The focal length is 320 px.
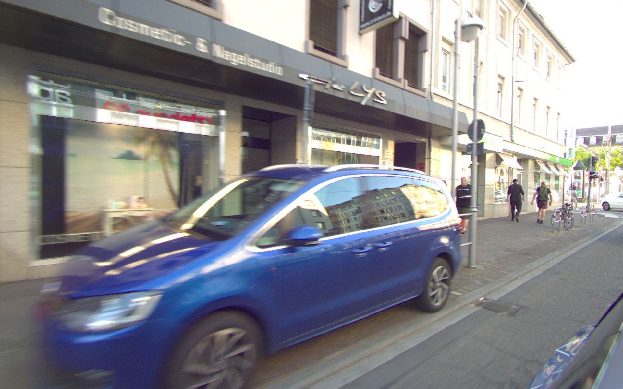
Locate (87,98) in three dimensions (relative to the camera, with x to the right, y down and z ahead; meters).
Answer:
(-3.67, -1.50, 5.39)

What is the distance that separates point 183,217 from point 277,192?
3.56 ft

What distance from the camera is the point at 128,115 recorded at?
17.5 feet

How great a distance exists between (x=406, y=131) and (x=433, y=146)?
1801 mm

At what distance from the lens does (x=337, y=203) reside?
11.2 feet

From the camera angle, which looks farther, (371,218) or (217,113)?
(217,113)

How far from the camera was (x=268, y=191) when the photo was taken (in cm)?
275

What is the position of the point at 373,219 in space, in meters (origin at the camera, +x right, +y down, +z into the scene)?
(0.66, 0.27, 3.18)

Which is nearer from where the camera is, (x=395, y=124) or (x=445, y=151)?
(x=395, y=124)

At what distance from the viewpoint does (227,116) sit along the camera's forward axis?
6.48 metres

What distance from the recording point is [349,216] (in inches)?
131

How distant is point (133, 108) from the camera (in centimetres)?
586

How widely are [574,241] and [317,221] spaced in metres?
9.56

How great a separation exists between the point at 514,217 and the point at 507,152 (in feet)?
11.2

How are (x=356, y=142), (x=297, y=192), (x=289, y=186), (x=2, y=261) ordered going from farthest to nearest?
(x=356, y=142), (x=2, y=261), (x=289, y=186), (x=297, y=192)

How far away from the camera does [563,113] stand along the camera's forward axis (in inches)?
951

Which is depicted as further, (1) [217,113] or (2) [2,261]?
(1) [217,113]

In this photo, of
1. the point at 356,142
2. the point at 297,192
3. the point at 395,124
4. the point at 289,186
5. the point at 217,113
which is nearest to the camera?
the point at 297,192

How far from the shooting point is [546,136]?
21.3 m

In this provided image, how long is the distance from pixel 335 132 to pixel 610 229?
11509 mm

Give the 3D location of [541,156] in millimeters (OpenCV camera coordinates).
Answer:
(14296, -2041, 19687)

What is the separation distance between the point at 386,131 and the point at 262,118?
156 inches

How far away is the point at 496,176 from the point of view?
15.8 m
